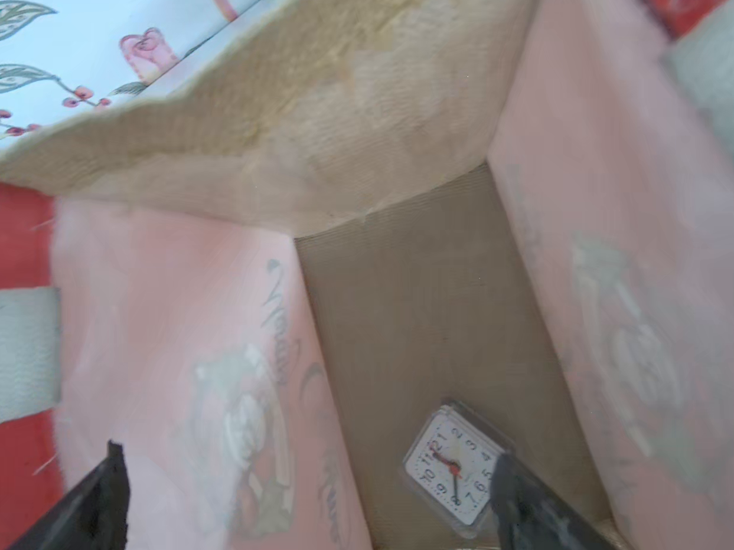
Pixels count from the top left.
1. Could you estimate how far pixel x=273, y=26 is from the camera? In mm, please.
Around 78 millimeters
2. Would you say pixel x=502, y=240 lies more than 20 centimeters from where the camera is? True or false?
True
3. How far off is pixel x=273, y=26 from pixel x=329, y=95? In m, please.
Around 0.034 meters
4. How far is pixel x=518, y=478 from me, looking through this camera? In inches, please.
Around 3.6 inches
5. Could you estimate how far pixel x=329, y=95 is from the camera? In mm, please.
Around 111 millimeters
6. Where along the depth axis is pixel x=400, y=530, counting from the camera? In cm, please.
Around 30.9 centimeters
